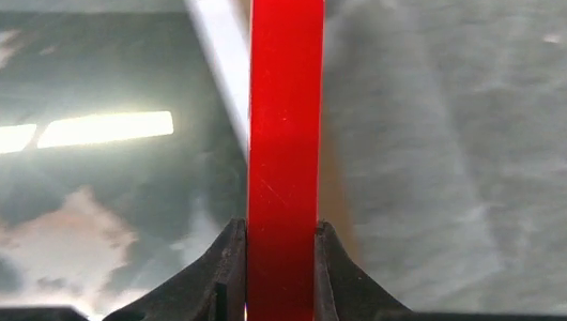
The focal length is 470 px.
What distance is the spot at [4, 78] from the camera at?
18.0 cm
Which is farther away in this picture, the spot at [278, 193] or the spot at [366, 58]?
the spot at [366, 58]
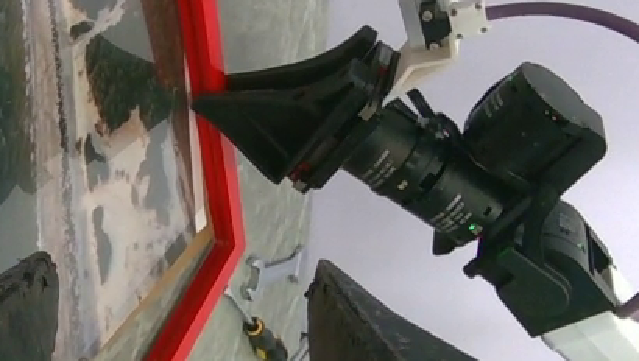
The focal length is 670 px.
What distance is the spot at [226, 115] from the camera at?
44.9 cm
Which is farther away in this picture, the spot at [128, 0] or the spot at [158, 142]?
the spot at [158, 142]
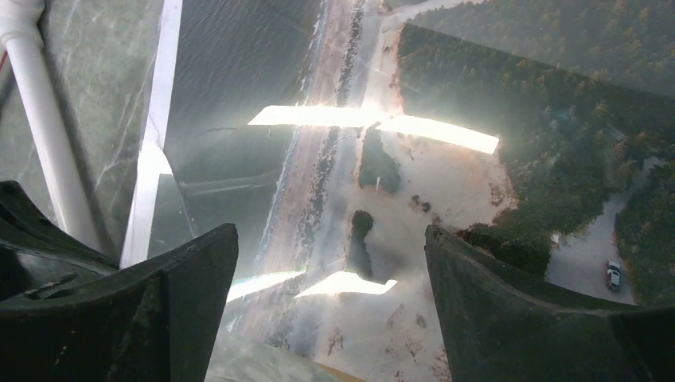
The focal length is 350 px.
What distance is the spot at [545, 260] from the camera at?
12.9 cm
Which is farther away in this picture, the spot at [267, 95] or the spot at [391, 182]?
the spot at [267, 95]
